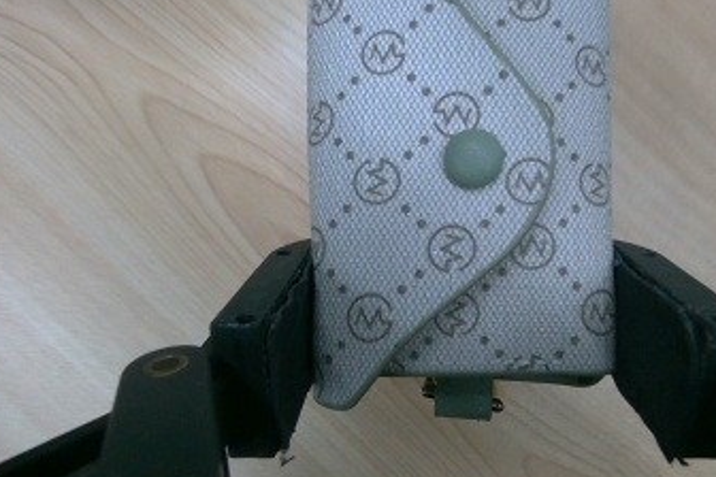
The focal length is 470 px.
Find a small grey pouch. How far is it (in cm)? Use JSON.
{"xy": [461, 177], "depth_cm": 7.2}
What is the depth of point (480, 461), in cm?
15.3
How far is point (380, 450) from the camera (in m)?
0.15
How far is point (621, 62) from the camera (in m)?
0.16
